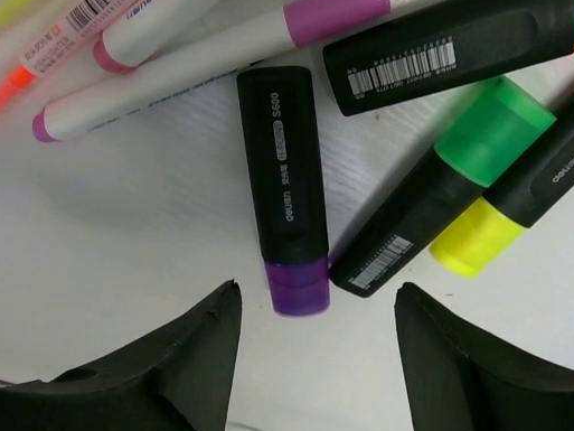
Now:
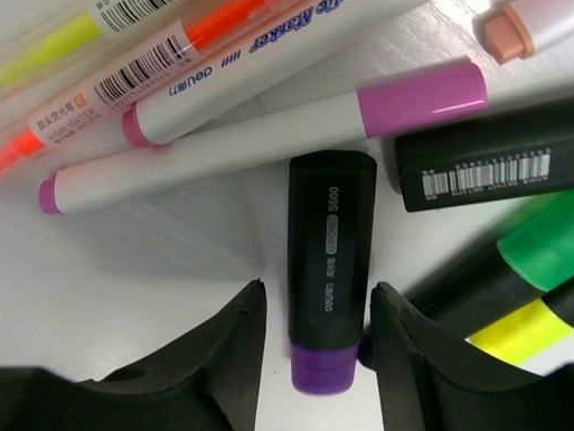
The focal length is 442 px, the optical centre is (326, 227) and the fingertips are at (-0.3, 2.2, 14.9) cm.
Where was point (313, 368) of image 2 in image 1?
[289, 286]
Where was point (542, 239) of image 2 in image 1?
[470, 132]
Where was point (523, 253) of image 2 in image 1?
[457, 149]
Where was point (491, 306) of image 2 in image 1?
[440, 207]
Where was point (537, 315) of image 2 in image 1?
[485, 216]
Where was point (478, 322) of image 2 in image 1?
[432, 227]
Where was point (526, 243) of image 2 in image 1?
[457, 139]
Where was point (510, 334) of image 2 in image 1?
[465, 240]
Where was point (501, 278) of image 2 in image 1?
[443, 177]
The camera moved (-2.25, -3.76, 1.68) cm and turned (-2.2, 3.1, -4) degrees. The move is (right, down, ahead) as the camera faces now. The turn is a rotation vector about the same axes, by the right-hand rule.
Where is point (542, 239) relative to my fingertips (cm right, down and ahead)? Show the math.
Match in image 1: (470, 132)
Lens distortion: small
Corrected for the turn = (470, 132) rotated by (2.2, -3.1, 4) degrees = (452, 125)
Shift in y = 125 - 239 = -114 px
Pixels from centre = 125 - 227 = -102 px
Depth = (focal length × move down - pixels from centre × move ahead) / shift = (442 × (-3.76) - (-102) × 1.68) / (-114) = (-1661.92 - (-171.36)) / (-114) = -1490.56 / (-114) = 13.1 cm
Right of the camera = (x - centre x) × depth / focal length = (542 - 326) × 13.1 / 442 = 6.4 cm
Down from the camera = (y - centre y) × depth / focal length = (239 - 227) × 13.1 / 442 = 0.4 cm
Offset = (right, down, depth) - fingertips = (6.4, 0.4, 13.1) - (-0.3, 2.2, 14.9) = (6.7, -1.8, -1.8) cm
Between the fingers? no
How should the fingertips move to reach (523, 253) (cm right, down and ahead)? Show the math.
Match in image 1: (457, 149)
Lens distortion: small
Corrected for the turn = (457, 149) rotated by (2.2, -3.1, 4) degrees = (438, 141)
Shift in y = 141 - 253 = -112 px
Pixels from centre = 141 - 227 = -86 px
Depth = (focal length × move down - pixels from centre × move ahead) / shift = (442 × (-3.76) - (-86) × 1.68) / (-112) = (-1661.92 - (-144.48)) / (-112) = -1517.44 / (-112) = 13.5 cm
Right of the camera = (x - centre x) × depth / focal length = (523 - 326) × 13.5 / 442 = 6.0 cm
Down from the camera = (y - centre y) × depth / focal length = (253 - 227) × 13.5 / 442 = 0.8 cm
Offset = (right, down, depth) - fingertips = (6.0, 0.8, 13.5) - (-0.3, 2.2, 14.9) = (6.3, -1.4, -1.4) cm
Between the fingers? no
